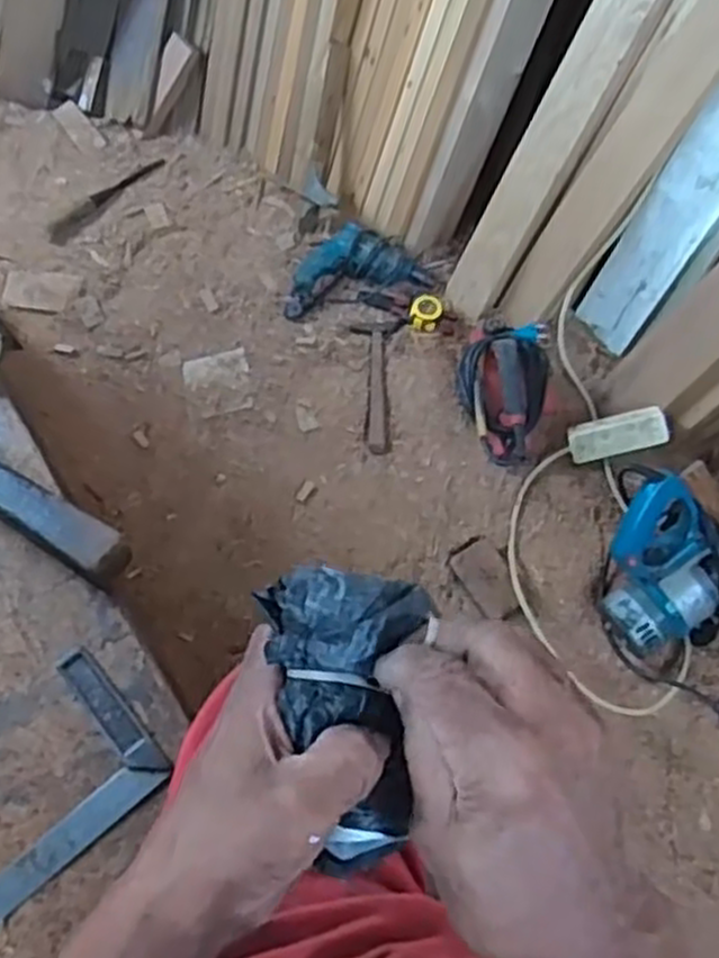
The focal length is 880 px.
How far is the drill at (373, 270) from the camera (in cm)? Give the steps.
Endpoints: (284, 308), (437, 279)
True size ≈ 29.6 cm
Apparent size = √((437 − 284)² + (308 − 279)²) = 156 px
Distance = focal length × true size / apparent size = 880 × 29.6 / 156 = 167.0 cm
